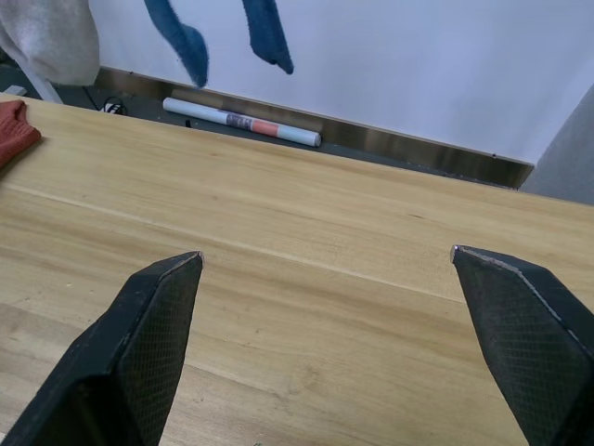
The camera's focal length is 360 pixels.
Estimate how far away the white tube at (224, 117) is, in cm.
129.4
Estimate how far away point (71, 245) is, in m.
0.256
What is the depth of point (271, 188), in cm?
28.3
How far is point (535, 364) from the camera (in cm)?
6.8
